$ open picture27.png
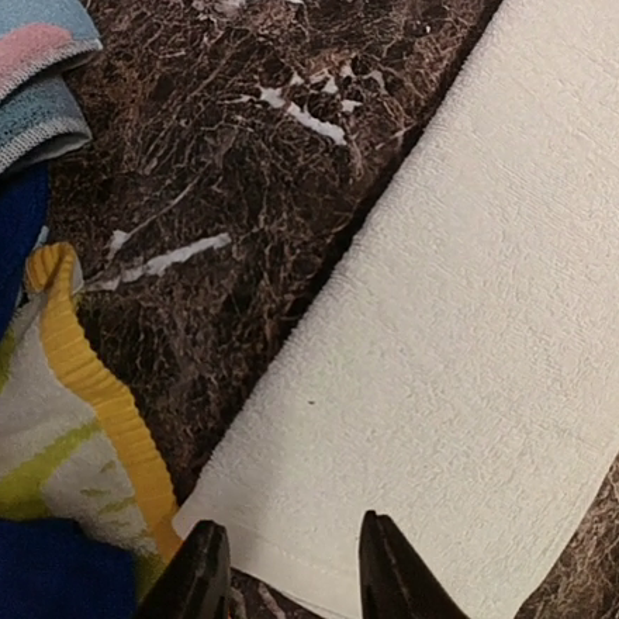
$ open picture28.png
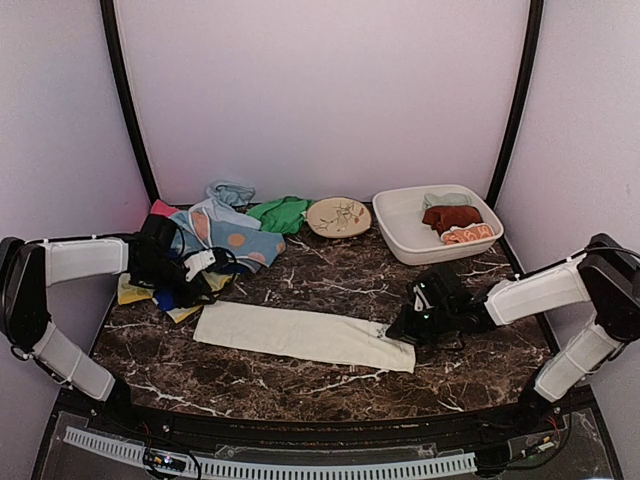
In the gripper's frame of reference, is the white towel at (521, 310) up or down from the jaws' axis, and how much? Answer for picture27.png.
1.6 cm up
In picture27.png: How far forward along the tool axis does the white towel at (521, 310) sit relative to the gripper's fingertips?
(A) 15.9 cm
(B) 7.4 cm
B
